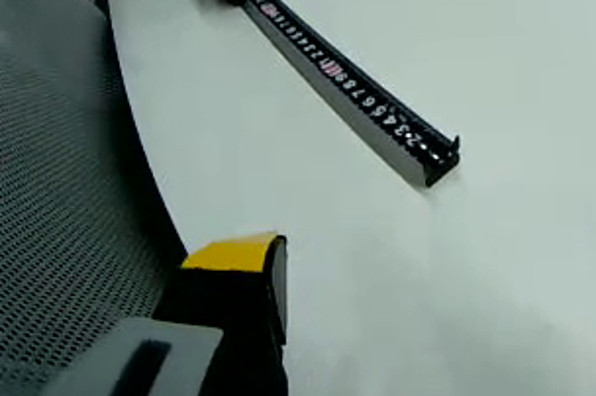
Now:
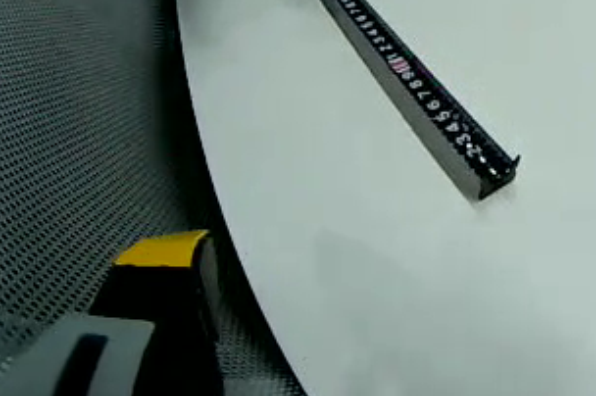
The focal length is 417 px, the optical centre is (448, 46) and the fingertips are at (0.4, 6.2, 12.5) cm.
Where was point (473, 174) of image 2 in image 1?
[416, 162]
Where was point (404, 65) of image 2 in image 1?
[337, 68]
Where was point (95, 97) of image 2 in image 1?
[49, 141]
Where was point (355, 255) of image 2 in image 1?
[312, 257]
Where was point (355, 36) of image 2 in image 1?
[287, 48]
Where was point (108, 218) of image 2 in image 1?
[73, 253]
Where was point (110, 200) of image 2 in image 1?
[73, 236]
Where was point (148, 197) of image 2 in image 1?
[110, 230]
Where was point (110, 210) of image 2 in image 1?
[74, 245]
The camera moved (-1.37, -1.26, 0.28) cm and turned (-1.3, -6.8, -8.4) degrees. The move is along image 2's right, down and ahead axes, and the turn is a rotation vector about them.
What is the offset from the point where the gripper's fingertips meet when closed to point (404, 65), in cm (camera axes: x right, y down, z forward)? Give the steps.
Match in image 1: (337, 68)
Lens distortion: small
With the camera's turn undone = (337, 68) rotated by (1.3, 6.8, 8.4) degrees = (387, 46)
Parallax in y = 46 - 65 = -19 px
Pixels from centre = 46 - 46 = 0 px
Depth = (focal length × move down - pixels from centre × move ahead) / parallax = (417 × (-1.26) - 0 × 0.28) / (-19) = (-525.42 - 0) / (-19) = -525.42 / (-19) = 27.7 cm
Right of the camera = (x - centre x) × depth / focal length = (404 - 448) × 27.7 / 417 = -2.9 cm
Down from the camera = (y - centre y) × depth / focal length = (65 - 46) × 27.7 / 417 = 1.3 cm
From the fingertips = (right, down, depth) - fingertips = (-2.9, 1.3, 27.7) - (0.4, 6.2, 12.5) = (-3.3, -4.9, 15.2) cm
Is that point where the fingertips would close? no
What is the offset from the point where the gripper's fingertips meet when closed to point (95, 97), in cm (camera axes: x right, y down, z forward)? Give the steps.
Match in image 1: (49, 141)
Lens distortion: too large to triangulate
Estimated depth ≈ 18.8 cm
Right of the camera ≈ -22.0 cm
Down from the camera ≈ 3.1 cm
From the fingertips = (right, down, depth) - fingertips = (-22.0, 3.1, 18.8) - (0.4, 6.2, 12.5) = (-22.4, -3.1, 6.3) cm
Is that point where the fingertips would close? no
